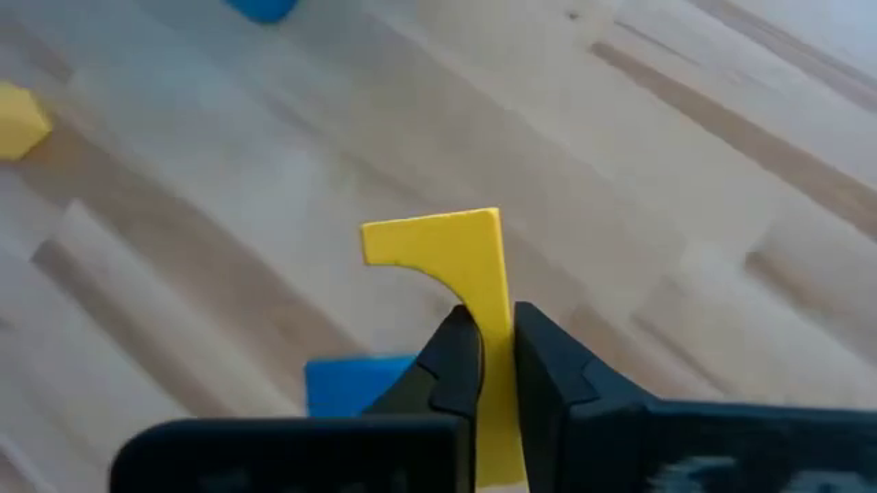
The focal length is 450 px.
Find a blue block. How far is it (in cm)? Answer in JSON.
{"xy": [348, 382], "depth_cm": 20.7}
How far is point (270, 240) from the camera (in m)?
0.227
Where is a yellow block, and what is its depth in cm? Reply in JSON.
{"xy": [25, 125], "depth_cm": 23.7}
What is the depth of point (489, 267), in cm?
9.1
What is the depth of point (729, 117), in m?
0.201
